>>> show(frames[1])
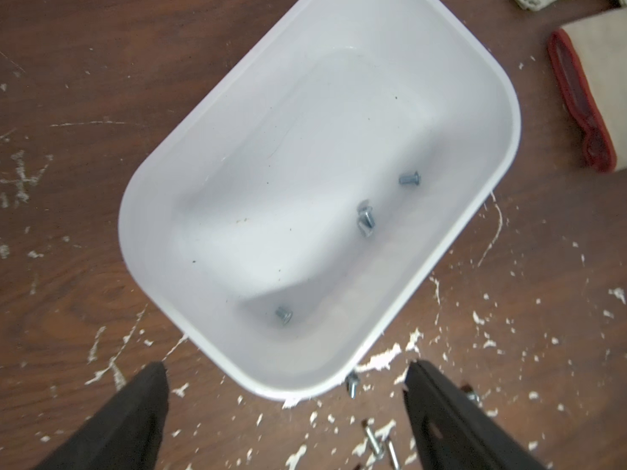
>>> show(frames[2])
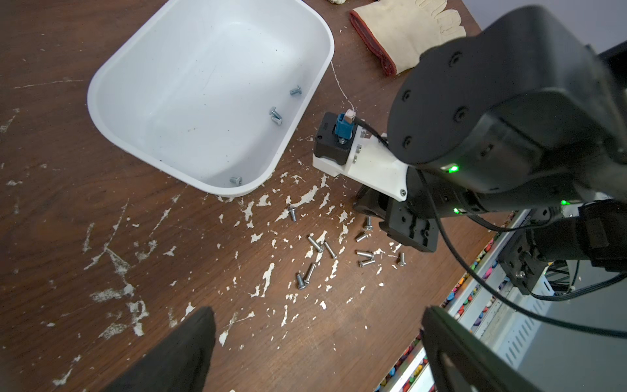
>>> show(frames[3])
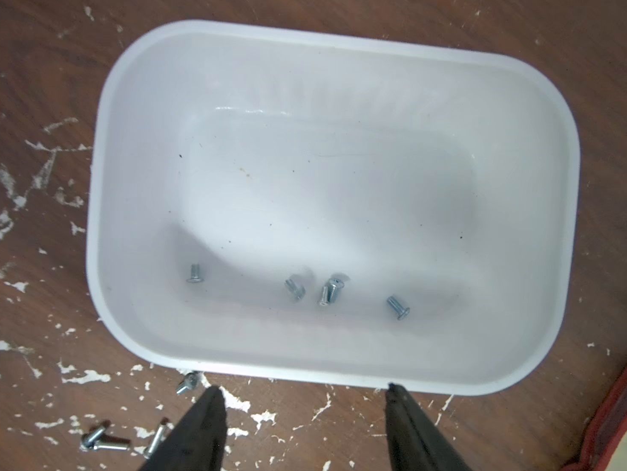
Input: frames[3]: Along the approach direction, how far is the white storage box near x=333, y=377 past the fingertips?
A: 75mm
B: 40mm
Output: B: 40mm
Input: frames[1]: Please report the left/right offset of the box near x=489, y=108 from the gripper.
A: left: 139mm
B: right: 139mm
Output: B: right: 139mm
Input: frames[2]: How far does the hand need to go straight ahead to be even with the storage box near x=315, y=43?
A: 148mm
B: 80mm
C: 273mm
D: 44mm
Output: C: 273mm
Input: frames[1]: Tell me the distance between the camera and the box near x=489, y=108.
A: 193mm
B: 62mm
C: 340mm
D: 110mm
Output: A: 193mm
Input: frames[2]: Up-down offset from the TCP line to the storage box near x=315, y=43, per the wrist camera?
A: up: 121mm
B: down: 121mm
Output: A: up: 121mm
